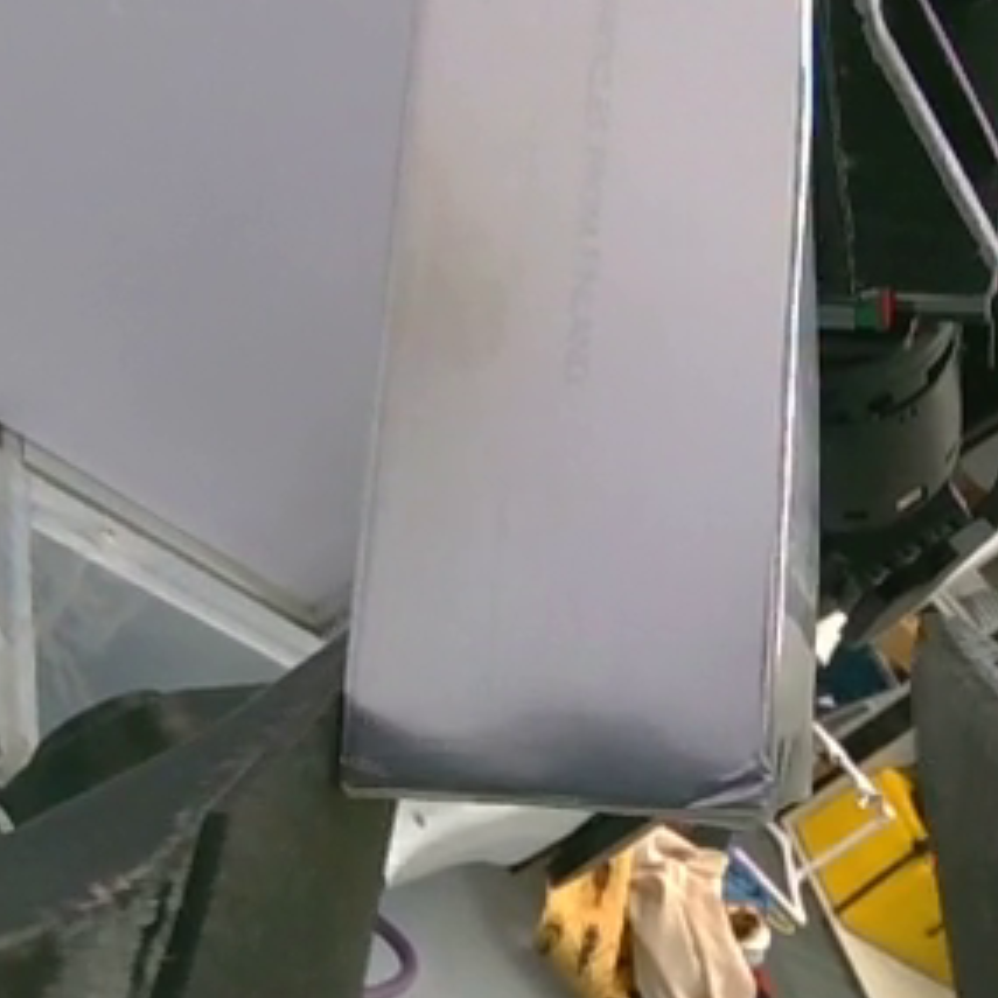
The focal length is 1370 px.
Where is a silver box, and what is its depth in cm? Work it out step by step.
Location: (583, 593)
Edges: (401, 207), (807, 226)
Span in the image = sqrt((807 - 401)**2 + (226 - 207)**2) = 406 px
Real span ~ 3.7 cm
Distance from the camera = focal length * real span / span in the image = 1370 * 3.7 / 406 = 12.5 cm
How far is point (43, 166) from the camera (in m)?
0.548
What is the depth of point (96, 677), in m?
0.559
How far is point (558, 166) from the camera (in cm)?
12.5
